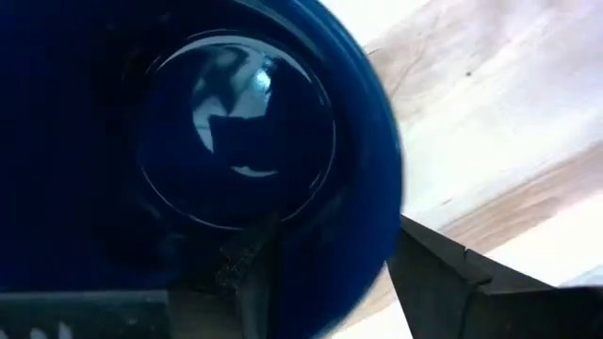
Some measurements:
Taking depth into account, the surface at column 239, row 226 and the surface at column 449, row 56 are thirteen centimetres apart.
The camera sees the surface at column 239, row 226 at a depth of fifteen centimetres.
The camera's distance to the surface at column 402, row 130 comes out to sixteen centimetres.
The depth at the surface at column 449, row 56 is fifteen centimetres.
In camera coordinates, the surface at column 232, row 47 has a depth of thirteen centimetres.
In this image, the surface at column 562, row 244 is behind the surface at column 474, row 267 by roughly eleven centimetres.
Relative to the camera, the surface at column 529, row 46 sits at a depth of fifteen centimetres.
